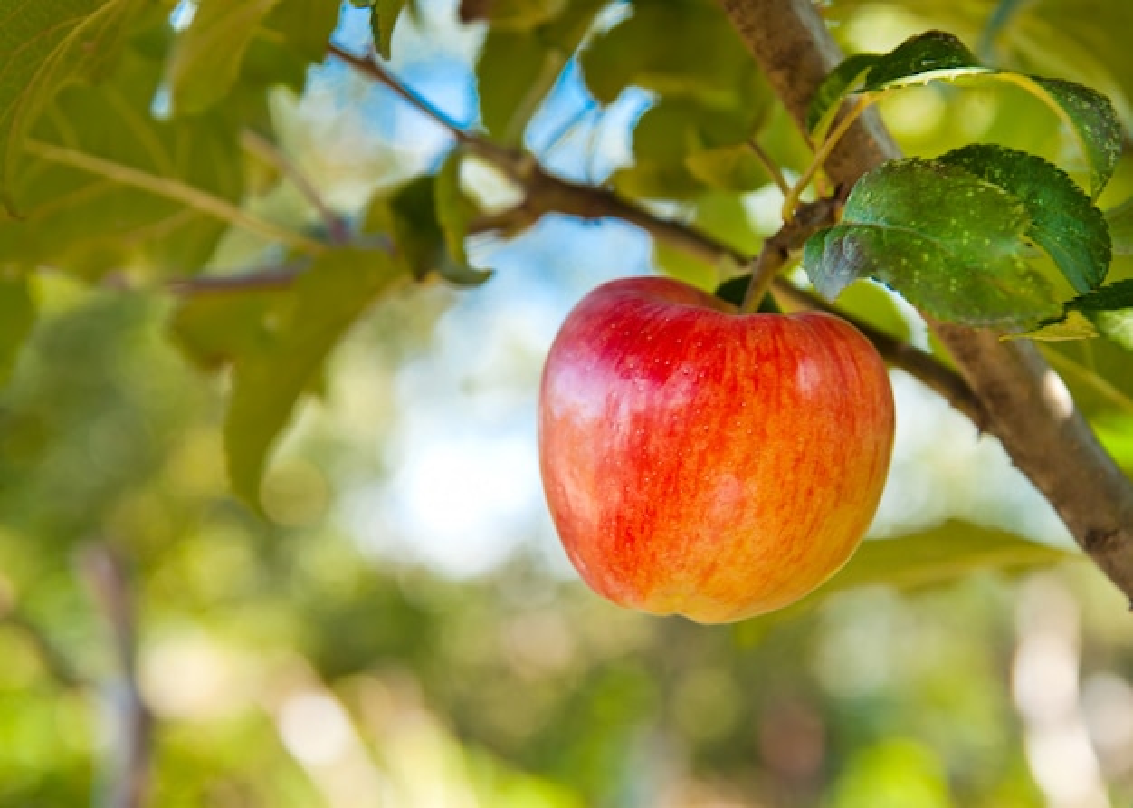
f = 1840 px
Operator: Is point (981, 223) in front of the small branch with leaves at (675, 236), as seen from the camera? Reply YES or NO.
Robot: YES
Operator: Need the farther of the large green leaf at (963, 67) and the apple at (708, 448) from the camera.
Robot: the apple
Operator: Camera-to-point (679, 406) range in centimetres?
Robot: 39.4 cm
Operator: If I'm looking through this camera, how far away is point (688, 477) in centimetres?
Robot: 39.6 cm
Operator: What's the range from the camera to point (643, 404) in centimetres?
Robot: 39.7 cm
